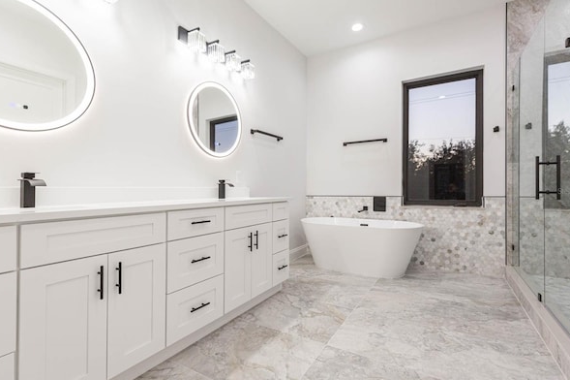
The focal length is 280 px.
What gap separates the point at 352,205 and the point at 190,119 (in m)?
2.33

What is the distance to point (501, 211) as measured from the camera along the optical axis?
2948mm

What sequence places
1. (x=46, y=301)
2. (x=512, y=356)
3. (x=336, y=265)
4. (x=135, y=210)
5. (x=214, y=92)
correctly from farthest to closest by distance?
(x=336, y=265) → (x=214, y=92) → (x=512, y=356) → (x=135, y=210) → (x=46, y=301)

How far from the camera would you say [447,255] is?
315 centimetres

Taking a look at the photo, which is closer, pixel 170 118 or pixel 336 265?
pixel 170 118

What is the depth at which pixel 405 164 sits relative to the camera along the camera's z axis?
3440 millimetres

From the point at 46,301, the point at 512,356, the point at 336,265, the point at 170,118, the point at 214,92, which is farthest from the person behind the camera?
the point at 336,265

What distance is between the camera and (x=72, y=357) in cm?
106

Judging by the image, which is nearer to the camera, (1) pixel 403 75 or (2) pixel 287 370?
(2) pixel 287 370

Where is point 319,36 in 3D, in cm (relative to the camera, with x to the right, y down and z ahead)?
(43, -191, 350)

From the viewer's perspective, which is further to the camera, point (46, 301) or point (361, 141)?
point (361, 141)

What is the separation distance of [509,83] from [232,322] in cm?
351

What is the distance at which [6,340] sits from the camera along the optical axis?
90cm

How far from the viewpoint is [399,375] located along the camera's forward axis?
1392mm

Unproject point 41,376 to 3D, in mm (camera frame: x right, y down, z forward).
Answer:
(-855, 654, 972)

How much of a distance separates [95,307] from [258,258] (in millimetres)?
1159

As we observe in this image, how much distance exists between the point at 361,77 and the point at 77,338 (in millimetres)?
3765

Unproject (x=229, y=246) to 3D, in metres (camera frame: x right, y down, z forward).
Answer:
(-0.37, 0.38, 1.85)

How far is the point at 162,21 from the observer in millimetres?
2020

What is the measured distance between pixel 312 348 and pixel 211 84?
2.16 metres

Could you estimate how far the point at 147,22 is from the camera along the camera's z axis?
1.92 meters

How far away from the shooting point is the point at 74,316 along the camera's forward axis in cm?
107

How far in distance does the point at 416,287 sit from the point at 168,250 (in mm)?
2293
